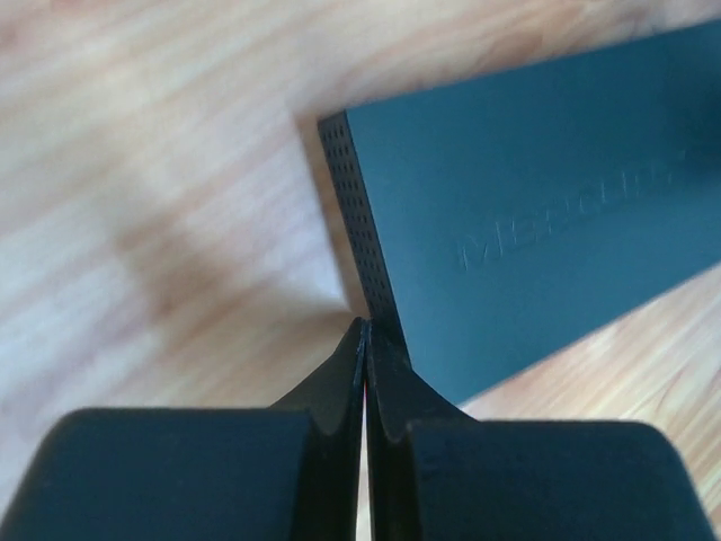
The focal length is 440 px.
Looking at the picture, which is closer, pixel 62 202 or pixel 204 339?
pixel 62 202

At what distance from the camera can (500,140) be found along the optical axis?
13.4cm

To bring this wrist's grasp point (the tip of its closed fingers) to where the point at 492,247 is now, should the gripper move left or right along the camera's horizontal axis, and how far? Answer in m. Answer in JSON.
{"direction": "right", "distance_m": 0.040}

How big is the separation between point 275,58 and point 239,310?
0.249ft

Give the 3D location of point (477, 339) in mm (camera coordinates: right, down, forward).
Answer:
(35, 21, 142)

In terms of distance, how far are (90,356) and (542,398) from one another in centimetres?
17.5

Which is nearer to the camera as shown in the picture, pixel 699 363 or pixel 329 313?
pixel 329 313

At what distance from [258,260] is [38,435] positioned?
76 millimetres

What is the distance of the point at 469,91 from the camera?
12.7 cm

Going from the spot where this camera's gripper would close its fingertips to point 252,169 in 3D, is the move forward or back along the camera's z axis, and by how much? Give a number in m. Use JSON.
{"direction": "back", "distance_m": 0.019}

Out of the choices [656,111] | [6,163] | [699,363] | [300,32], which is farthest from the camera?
[699,363]

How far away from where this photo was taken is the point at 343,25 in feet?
0.44

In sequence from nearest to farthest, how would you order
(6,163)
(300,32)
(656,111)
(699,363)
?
(6,163) → (300,32) → (656,111) → (699,363)

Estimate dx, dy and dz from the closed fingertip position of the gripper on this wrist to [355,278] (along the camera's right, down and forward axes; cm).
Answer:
(-0.3, -1.9, 0.0)

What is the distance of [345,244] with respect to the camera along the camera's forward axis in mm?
146

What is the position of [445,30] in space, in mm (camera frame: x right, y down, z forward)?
(26, -82, 147)

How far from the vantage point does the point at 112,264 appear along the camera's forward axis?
0.12m

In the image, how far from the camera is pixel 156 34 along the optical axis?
0.376 feet

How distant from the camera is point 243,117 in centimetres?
12.7

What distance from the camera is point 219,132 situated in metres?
0.12

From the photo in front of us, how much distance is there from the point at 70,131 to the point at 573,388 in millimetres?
215

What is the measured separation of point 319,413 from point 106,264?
81 millimetres

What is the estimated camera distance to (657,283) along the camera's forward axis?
0.17 metres

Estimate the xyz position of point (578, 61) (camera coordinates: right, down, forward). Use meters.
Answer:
(0.068, -0.069, 0.141)

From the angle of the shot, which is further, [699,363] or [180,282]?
[699,363]

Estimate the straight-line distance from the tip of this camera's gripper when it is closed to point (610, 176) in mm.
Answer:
102

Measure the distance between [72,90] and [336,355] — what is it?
0.310 feet
